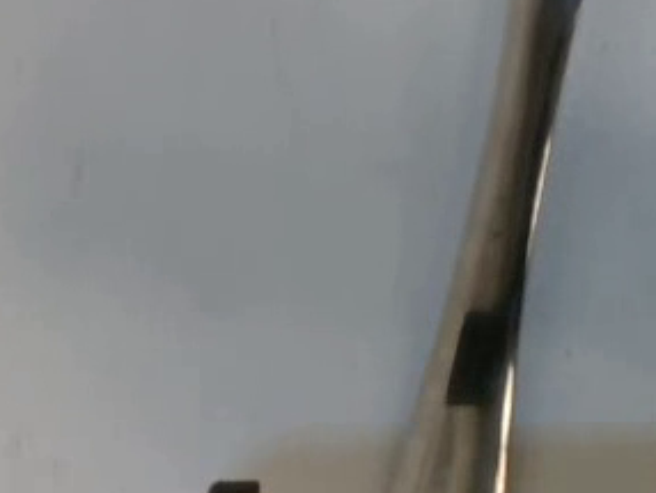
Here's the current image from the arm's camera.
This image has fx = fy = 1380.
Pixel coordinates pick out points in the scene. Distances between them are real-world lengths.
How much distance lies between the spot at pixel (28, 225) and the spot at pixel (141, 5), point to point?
Approx. 0.051 meters.

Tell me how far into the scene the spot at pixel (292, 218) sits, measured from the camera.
Approx. 0.273 meters.

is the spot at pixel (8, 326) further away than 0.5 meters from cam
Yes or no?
No.

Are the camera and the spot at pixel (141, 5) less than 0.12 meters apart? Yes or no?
No.

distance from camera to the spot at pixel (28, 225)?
Approx. 0.289 meters.

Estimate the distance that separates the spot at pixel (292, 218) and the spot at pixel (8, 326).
Approx. 0.066 meters.

